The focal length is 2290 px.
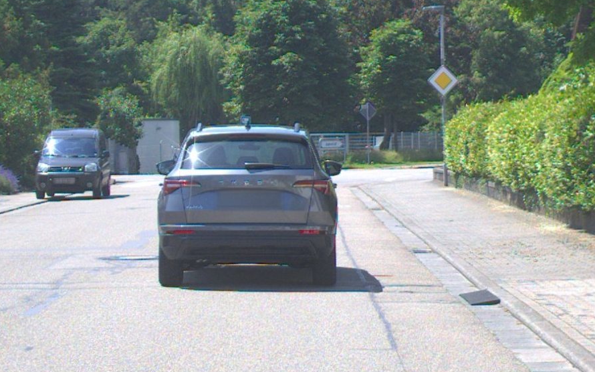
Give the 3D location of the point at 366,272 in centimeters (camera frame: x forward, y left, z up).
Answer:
(2473, -74, -93)

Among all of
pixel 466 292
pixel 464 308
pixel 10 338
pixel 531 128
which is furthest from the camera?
pixel 531 128

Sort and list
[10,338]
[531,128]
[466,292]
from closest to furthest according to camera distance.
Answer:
[10,338] < [466,292] < [531,128]

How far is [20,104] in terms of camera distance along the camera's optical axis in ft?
218

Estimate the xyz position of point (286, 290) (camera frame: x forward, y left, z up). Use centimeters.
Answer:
(2192, 10, -99)

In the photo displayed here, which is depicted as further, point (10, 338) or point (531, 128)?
point (531, 128)

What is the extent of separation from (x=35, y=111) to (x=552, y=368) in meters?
51.9

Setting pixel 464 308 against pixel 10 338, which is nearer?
pixel 10 338

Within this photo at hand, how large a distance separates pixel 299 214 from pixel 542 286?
2.45 m

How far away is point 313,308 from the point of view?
64.3 feet

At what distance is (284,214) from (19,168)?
41647 millimetres

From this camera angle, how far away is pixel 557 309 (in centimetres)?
1888

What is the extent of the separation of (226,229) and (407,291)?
6.11 feet

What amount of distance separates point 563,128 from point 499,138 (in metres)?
12.0

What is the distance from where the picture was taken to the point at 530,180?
1682 inches

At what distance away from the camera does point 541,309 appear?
1892 cm

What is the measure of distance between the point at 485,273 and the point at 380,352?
9.06 meters

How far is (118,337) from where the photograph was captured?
54.8ft

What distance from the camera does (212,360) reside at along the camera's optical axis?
49.3 ft

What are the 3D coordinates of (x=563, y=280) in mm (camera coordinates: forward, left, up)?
(22619, -2632, -920)

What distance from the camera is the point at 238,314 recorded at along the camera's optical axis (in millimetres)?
18726

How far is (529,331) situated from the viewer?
17496 mm

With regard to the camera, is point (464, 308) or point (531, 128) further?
point (531, 128)
